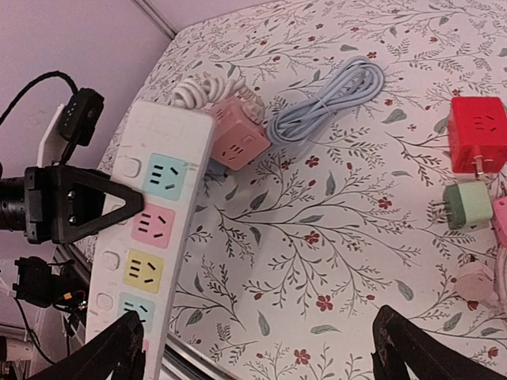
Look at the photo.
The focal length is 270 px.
Prompt: Shifting the red cube adapter located at <478, 119> which way, right or left in the camera view, would widen the horizontal gap between it and the pink plastic plug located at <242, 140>?
Response: right

Prompt: Advising a photographer using on-camera flash on two matching objects: which risks being overexposed, the small green cube adapter located at <467, 199> or the pink plastic plug?
Response: the small green cube adapter

Prompt: If I stand where the camera is, which way do I move my hand to go from the pink plastic plug to the red cube adapter located at <478, 119>, left or right?
Response: right

Prompt: If a depth image from this camera shows near things brighter, would the small green cube adapter located at <467, 199> appear brighter than the pink plastic plug?
Response: yes

Prompt: If y increases upward from the bottom of the image, is the y of the pink plastic plug minus the y of the small green cube adapter located at <467, 199> negative or positive?
Response: positive

Prompt: If a waterline drawn on the image rose steadily from its bottom edge, which of the small green cube adapter located at <467, 199> or the pink plastic plug would it reach last?
Response: the pink plastic plug

